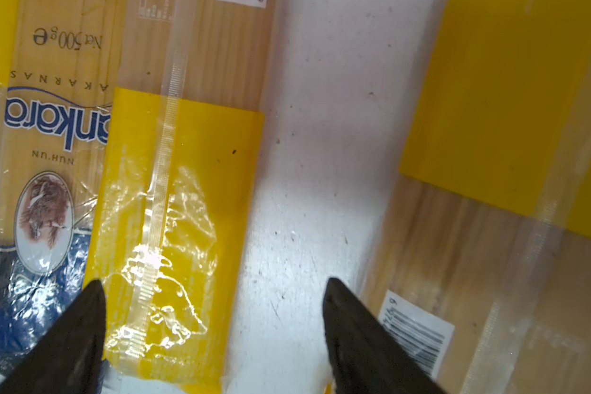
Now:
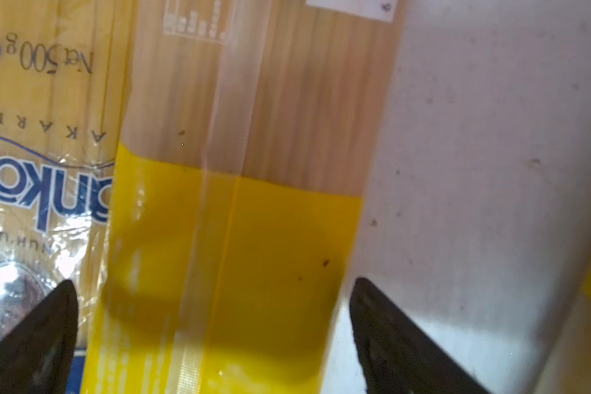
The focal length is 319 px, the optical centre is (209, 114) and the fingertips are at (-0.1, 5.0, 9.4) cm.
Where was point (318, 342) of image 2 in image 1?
[233, 207]
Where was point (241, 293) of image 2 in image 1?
[184, 171]
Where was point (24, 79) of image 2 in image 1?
[61, 54]
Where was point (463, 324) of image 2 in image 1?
[336, 206]
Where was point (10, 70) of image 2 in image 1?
[52, 49]
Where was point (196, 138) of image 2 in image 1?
[157, 76]
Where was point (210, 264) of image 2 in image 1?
[165, 153]
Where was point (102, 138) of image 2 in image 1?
[106, 89]
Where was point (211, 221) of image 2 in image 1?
[166, 127]
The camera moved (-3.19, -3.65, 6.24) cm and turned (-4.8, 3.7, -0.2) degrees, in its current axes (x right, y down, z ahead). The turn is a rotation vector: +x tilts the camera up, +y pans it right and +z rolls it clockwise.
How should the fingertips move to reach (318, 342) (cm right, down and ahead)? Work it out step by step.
Same point in image 1: (233, 207)
Lens distortion: small
With the camera's turn undone = (233, 207) rotated by (4.8, -3.7, 0.2) degrees = (212, 178)
Parallax in y = 178 - 342 = -164 px
Pixels from centre = 178 - 114 = 64 px
Depth = (focal length · move down - pixels from centre · move ahead) / parallax = (319 · (-3.65) - 64 · 6.24) / (-164) = (-1164.35 - 399.36) / (-164) = -1563.71 / (-164) = 9.5 cm
Right of the camera ≈ 3.3 cm
Down from the camera ≈ 6.4 cm
From the fingertips = (right, down, depth) - fingertips = (3.3, 6.4, 9.5) - (-0.1, 5.0, 9.4) = (3.4, 1.4, 0.1) cm
Between the fingers? maybe
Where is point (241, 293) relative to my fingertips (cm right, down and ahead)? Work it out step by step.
Same point in image 1: (184, 171)
Lens distortion: small
With the camera's turn undone = (184, 171) rotated by (4.8, -3.7, 0.2) degrees = (163, 144)
Parallax in y = 144 - 293 = -149 px
Pixels from centre = 144 - 114 = 30 px
Depth = (focal length · move down - pixels from centre · move ahead) / parallax = (319 · (-3.65) - 30 · 6.24) / (-149) = (-1164.35 - 187.2) / (-149) = -1351.55 / (-149) = 9.1 cm
Right of the camera ≈ 0.9 cm
Down from the camera ≈ 4.7 cm
From the fingertips = (right, down, depth) - fingertips = (0.9, 4.7, 9.1) - (-0.1, 5.0, 9.4) = (1.0, -0.3, -0.3) cm
Between the fingers? yes
